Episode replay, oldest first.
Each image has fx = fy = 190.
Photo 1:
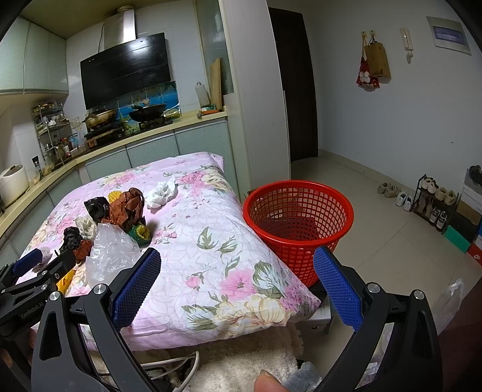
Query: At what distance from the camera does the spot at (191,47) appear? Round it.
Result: That's 1.34 meters.
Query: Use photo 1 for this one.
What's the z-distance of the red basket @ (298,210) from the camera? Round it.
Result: I'd estimate 0.43 meters.
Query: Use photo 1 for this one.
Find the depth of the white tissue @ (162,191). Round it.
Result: Approximately 0.38 meters.
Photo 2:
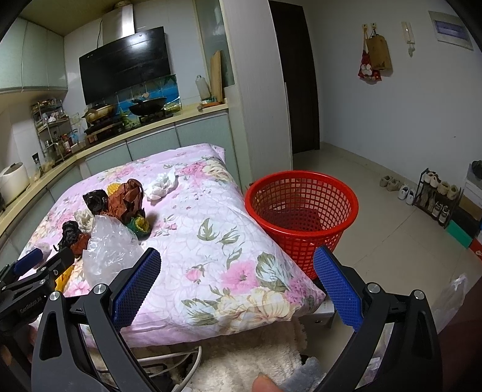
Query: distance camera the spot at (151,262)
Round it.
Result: I'd say 0.09 meters.
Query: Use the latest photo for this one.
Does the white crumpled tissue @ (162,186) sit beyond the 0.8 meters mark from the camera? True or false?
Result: false
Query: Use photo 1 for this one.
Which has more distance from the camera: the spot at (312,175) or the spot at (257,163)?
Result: The spot at (312,175) is farther.
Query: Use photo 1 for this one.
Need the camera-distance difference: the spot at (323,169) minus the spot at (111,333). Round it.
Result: By about 1.98 meters.
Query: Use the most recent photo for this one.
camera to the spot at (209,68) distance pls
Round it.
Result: Estimated at 1.37 meters.
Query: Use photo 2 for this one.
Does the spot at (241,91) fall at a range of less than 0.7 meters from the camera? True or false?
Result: false
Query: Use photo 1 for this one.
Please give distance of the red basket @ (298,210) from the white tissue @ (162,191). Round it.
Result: About 0.31 meters.
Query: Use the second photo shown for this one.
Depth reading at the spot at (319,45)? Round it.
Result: Close to 1.57 meters.
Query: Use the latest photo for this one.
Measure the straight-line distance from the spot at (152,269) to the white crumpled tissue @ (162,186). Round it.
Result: Around 0.30 meters.
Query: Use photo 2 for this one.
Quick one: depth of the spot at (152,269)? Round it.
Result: Roughly 0.09 meters.
